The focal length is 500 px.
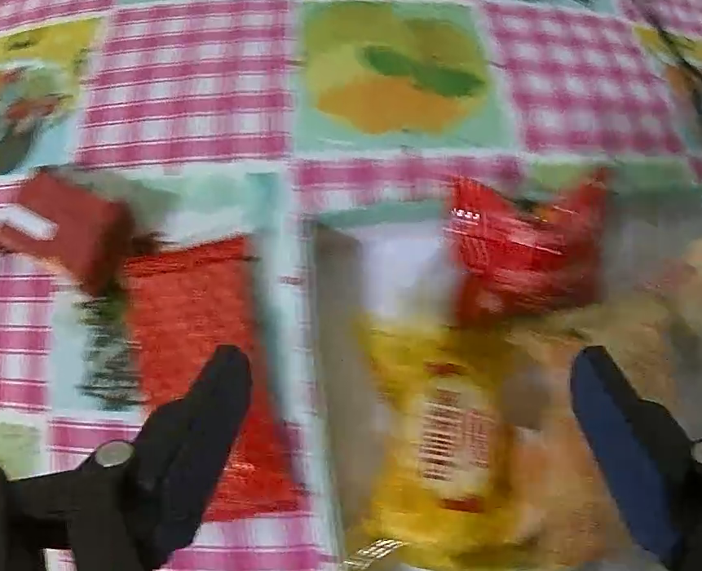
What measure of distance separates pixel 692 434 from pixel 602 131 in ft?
0.595

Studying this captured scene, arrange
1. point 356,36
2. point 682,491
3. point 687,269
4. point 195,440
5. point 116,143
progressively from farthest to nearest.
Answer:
1. point 356,36
2. point 116,143
3. point 687,269
4. point 195,440
5. point 682,491

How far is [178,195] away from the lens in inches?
9.32

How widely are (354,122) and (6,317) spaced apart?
0.209 metres

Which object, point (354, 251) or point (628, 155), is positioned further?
point (628, 155)

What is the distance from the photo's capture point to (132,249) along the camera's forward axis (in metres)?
0.225

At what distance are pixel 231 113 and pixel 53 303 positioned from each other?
0.135 metres

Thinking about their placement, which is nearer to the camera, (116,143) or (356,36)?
(116,143)

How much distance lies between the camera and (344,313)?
0.221 metres

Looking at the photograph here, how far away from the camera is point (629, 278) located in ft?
0.763

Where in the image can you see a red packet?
(202, 349)

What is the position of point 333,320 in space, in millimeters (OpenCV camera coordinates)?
(-8, 15, 219)

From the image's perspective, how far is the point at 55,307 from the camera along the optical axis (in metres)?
0.215

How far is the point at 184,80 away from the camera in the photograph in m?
0.253

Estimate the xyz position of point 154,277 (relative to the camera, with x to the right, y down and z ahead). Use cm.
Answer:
(-8.7, -0.2, 21.1)

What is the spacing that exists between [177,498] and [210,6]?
0.958 ft

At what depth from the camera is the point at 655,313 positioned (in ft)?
0.530

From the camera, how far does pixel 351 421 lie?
206mm
